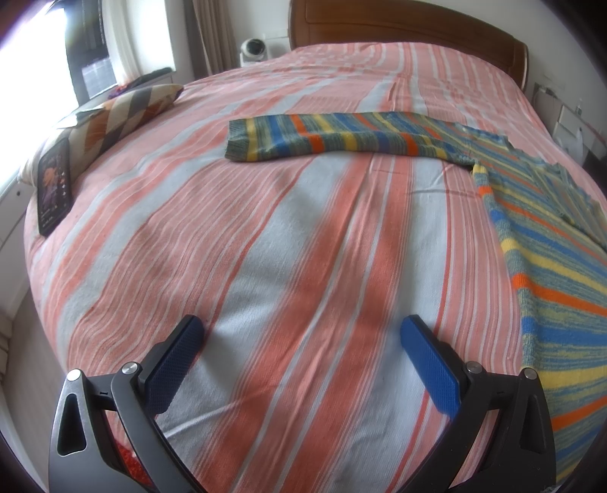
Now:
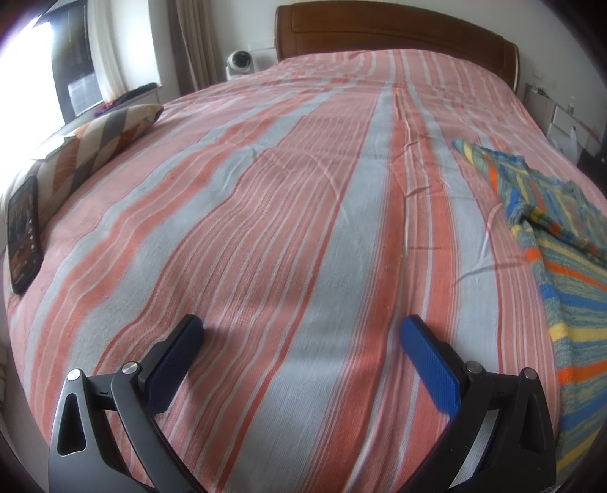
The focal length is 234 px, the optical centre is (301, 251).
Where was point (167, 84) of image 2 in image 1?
[182, 69]
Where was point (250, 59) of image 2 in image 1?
[264, 47]
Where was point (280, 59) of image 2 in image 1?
[293, 48]
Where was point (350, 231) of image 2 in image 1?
[326, 163]
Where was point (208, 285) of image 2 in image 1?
[223, 190]
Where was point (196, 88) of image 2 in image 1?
[211, 73]
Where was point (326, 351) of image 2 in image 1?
[298, 221]
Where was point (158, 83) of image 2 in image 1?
[173, 68]
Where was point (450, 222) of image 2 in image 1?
[409, 163]
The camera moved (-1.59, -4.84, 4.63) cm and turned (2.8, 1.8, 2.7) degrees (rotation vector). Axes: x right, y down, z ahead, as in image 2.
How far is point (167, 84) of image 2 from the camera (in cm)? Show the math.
In image 1: (182, 69)
Lens distortion: too large to triangulate
Depth by eye ≈ 135.9 cm
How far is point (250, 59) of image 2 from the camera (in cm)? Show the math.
In image 1: (264, 47)
Lens distortion: too large to triangulate
Depth by eye ≈ 140.5 cm
